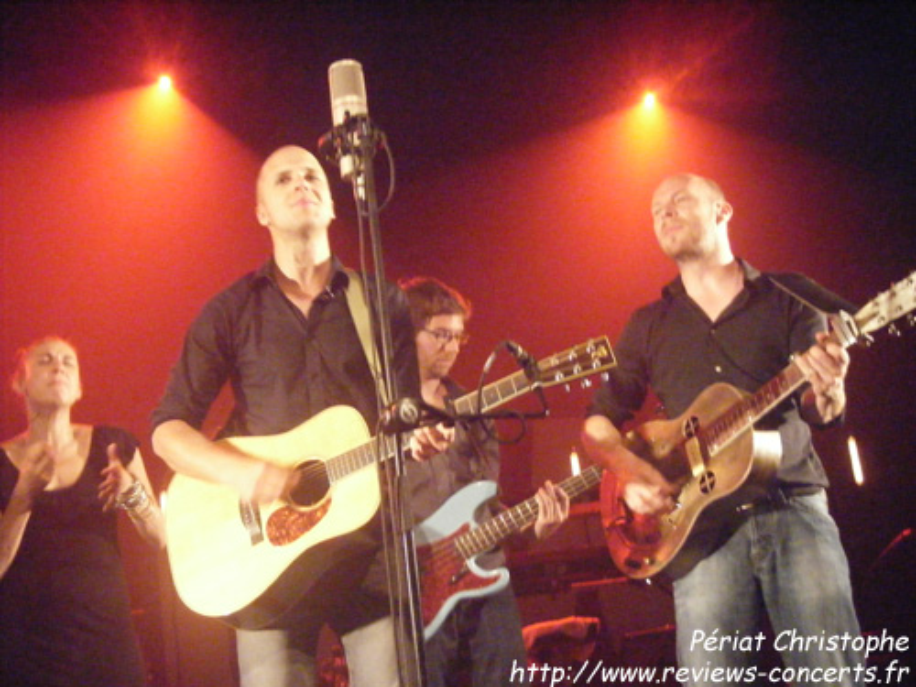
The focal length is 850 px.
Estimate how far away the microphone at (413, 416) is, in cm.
201.4
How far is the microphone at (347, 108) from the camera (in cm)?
225.0
